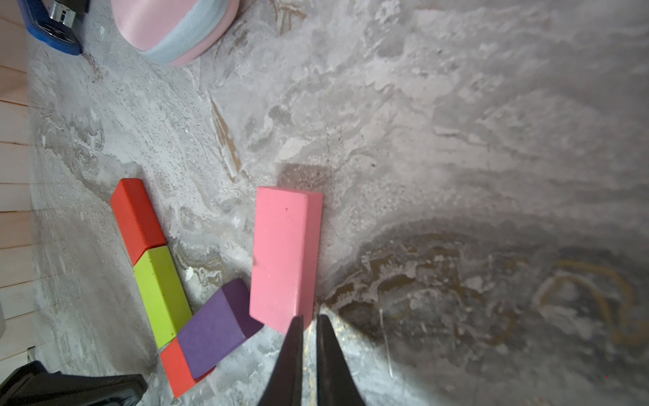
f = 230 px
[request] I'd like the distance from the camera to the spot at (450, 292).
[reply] Looks like 8.2 centimeters.
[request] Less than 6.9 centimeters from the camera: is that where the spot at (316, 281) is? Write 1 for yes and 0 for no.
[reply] 0
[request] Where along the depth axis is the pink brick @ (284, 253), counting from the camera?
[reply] I'd estimate 10.0 centimeters.
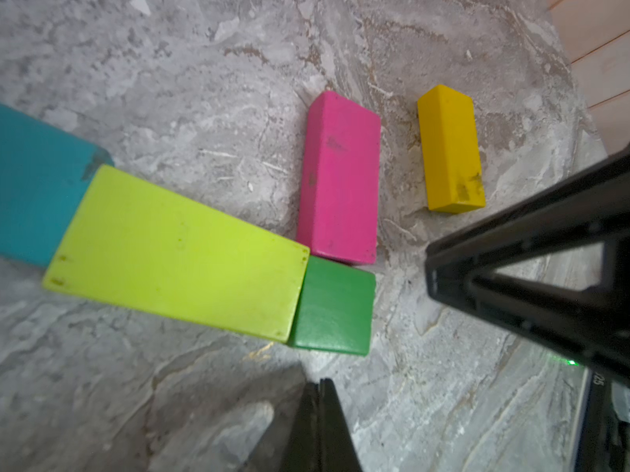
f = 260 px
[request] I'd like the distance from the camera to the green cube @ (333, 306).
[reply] Looks like 8.9 centimeters.
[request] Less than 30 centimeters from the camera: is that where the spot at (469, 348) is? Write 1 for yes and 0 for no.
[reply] 1
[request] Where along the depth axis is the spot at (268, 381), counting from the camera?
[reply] I'd estimate 9.0 centimeters.
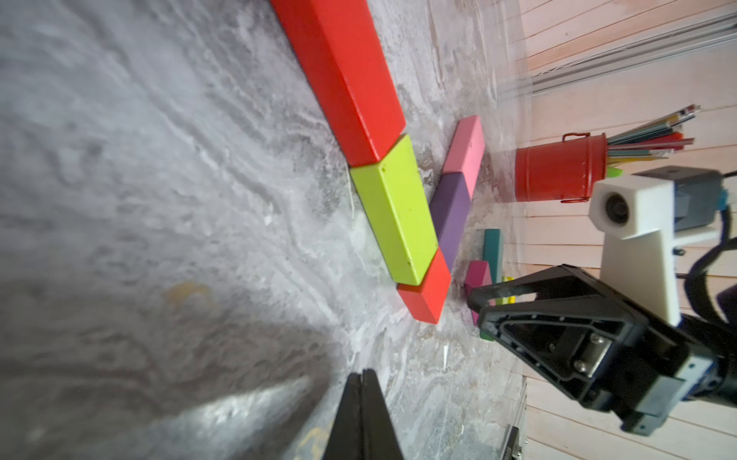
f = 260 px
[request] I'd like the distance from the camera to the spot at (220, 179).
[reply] Looks like 6.6 centimeters.
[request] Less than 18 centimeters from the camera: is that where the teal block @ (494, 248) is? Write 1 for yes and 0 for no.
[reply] 0
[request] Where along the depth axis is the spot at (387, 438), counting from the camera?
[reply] I'd estimate 6.4 centimeters.
